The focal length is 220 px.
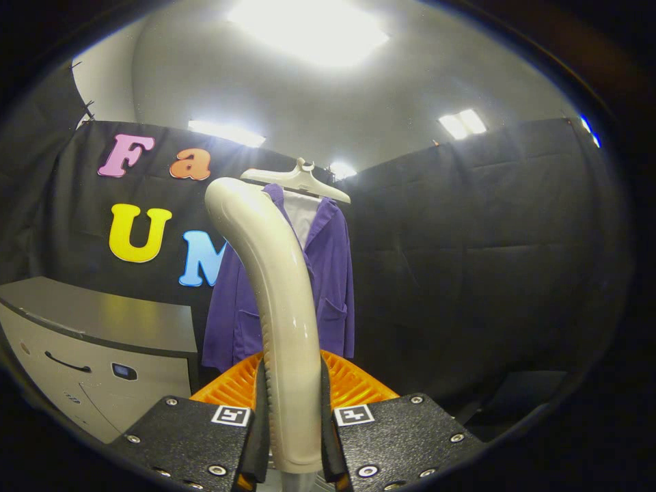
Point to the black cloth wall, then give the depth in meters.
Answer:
[465,239], 0.800 meters

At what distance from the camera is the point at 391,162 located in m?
1.223

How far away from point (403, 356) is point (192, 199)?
4.498 ft

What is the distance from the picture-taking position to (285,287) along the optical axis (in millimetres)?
116

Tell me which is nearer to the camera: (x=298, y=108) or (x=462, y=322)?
(x=462, y=322)

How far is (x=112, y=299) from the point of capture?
1.231 ft

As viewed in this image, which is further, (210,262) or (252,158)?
(252,158)

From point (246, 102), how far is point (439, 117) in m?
2.121

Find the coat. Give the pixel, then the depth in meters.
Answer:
(331, 273), 0.673 meters

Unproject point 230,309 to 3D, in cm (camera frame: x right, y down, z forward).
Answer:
(-23.7, 18.3, 49.6)

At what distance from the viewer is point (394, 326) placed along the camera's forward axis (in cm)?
96.1

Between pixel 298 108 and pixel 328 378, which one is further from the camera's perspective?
pixel 298 108

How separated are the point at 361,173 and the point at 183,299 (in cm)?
136.0

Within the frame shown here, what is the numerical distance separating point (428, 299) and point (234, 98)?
108.14 inches

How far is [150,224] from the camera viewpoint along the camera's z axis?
2.718 feet

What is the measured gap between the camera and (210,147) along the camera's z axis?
3.582ft

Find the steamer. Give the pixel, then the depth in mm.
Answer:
(280,301), 112 mm

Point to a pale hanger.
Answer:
[297,179]

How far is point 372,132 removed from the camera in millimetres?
2501

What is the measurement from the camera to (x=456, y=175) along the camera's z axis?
868 millimetres

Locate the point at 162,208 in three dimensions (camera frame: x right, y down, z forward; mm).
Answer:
(-808, -227, 876)

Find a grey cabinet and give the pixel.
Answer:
[102, 342]
